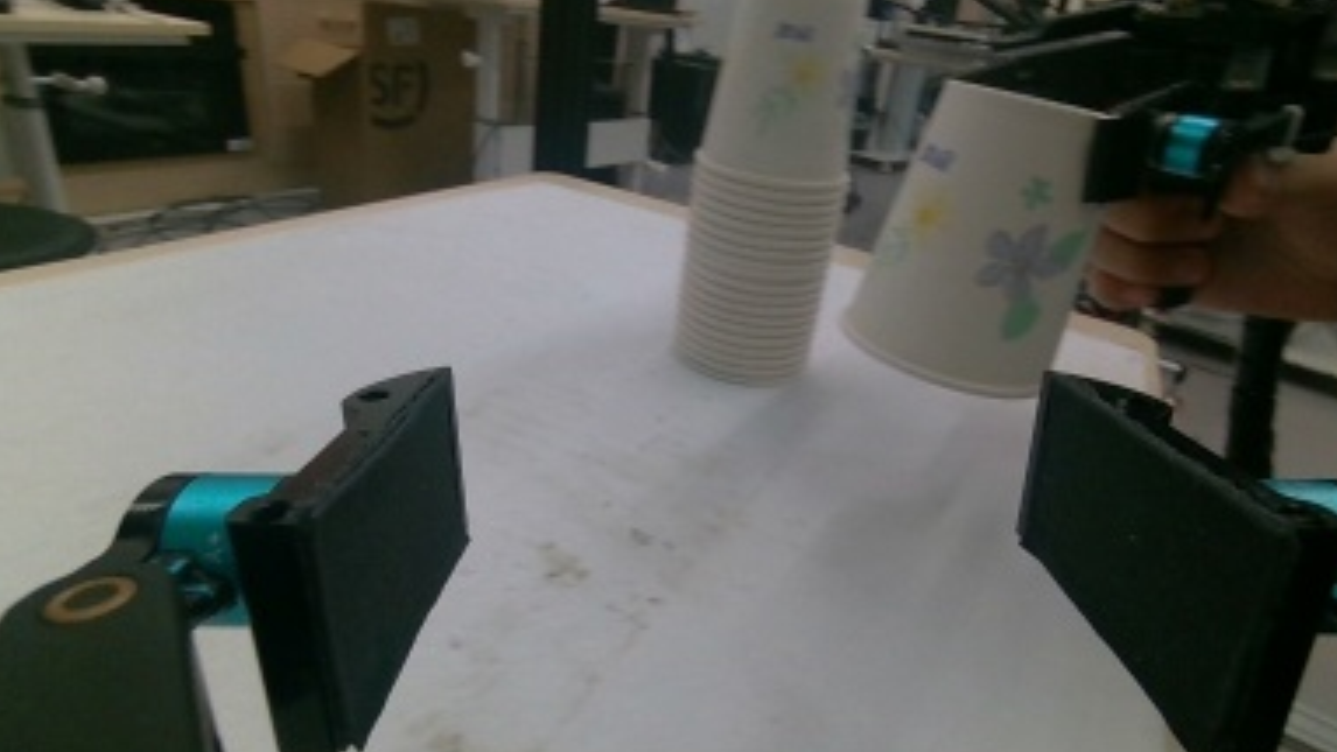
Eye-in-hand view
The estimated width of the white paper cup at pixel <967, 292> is 0.06 m.
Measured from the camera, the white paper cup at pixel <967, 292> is 0.22 m away.
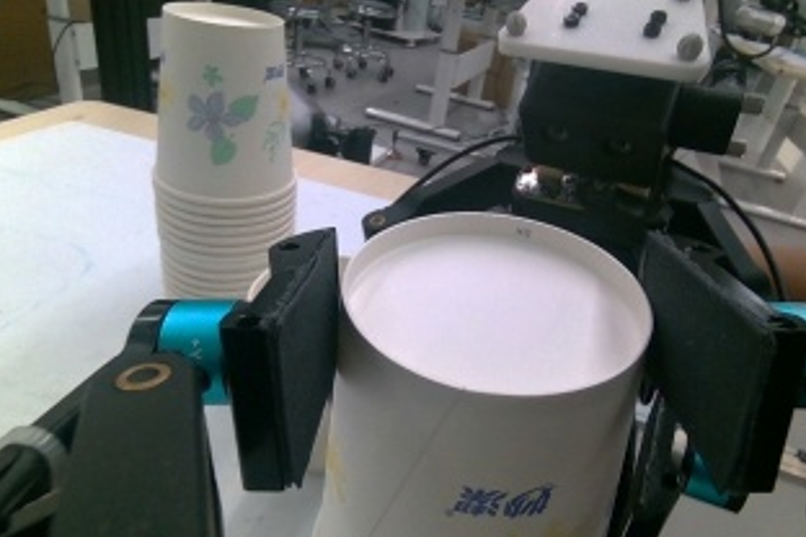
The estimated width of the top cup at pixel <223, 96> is 0.06 m.
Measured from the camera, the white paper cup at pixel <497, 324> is 0.08 m away.
